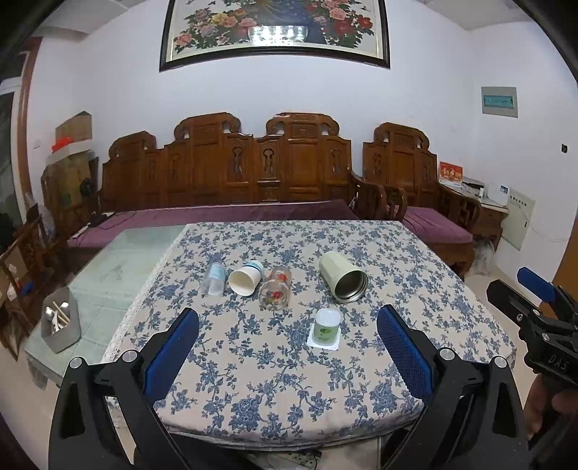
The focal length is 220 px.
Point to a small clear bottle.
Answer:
[213, 277]

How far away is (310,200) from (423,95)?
1.38 m

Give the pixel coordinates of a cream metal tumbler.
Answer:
[343,276]

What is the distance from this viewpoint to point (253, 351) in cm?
38.8

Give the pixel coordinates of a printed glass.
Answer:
(276, 292)

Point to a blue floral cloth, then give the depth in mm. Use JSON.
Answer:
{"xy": [289, 362], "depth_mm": 370}

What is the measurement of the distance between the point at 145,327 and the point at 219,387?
240 mm

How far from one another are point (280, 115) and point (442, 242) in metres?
1.36

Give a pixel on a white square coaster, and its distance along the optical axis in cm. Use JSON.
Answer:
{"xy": [330, 346], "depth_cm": 40.0}

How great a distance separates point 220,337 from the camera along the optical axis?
0.41 metres

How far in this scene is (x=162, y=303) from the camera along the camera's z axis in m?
0.48

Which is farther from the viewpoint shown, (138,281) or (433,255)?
(433,255)

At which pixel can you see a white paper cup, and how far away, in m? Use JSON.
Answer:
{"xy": [245, 277], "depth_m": 0.514}

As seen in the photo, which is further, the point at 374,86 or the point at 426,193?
the point at 426,193

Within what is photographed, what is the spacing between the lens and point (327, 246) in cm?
75.8

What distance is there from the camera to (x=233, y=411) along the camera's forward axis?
274 millimetres

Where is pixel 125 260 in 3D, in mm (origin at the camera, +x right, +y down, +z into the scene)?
(-605, 53, 658)

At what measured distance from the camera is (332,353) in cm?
38.4

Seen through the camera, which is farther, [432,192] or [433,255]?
[432,192]

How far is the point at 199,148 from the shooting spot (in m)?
1.43

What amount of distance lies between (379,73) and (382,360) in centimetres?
186.7

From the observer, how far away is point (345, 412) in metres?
0.28

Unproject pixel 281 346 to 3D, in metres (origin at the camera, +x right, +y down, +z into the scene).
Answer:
(-0.013, 0.195, 0.398)
